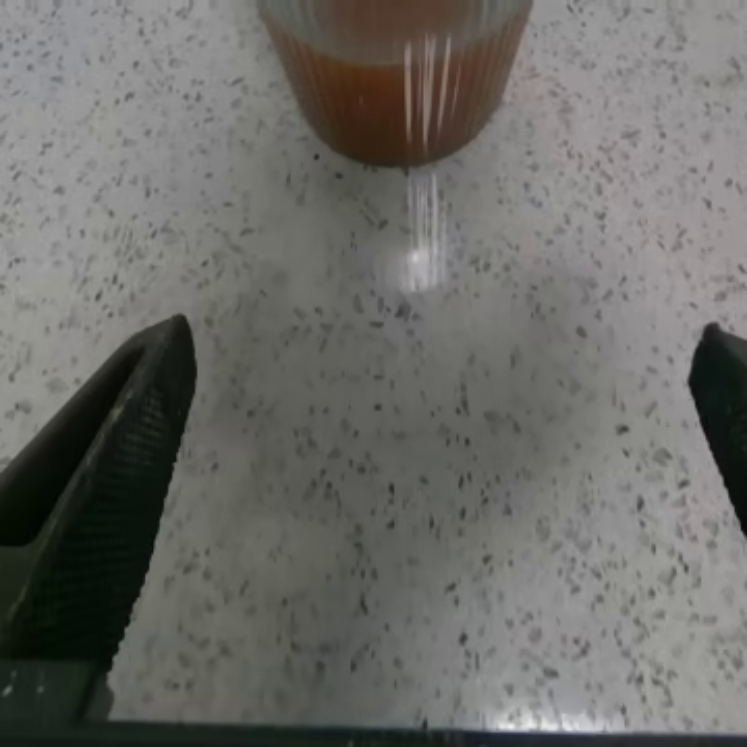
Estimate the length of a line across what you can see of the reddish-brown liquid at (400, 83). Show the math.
True size ≈ 6.0 cm
Endpoints: (291, 83), (505, 83)
Size in the image = 505 - 291 = 214 px
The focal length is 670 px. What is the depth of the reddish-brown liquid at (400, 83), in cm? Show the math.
Distance = focal length * true size / size in the image = 670 * 6.0 / 214 = 18.8 cm
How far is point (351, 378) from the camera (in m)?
0.205
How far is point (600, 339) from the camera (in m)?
0.204
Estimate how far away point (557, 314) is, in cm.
20.6
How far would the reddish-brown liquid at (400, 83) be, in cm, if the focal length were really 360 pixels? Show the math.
Distance = focal length * true size / size in the image = 360 * 6.0 / 214 = 10.1 cm
